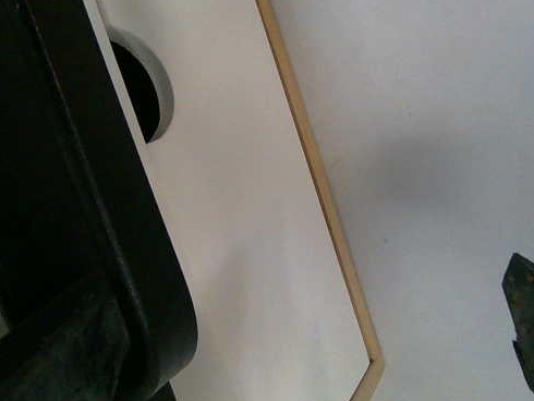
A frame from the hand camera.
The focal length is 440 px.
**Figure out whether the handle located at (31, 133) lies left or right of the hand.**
left

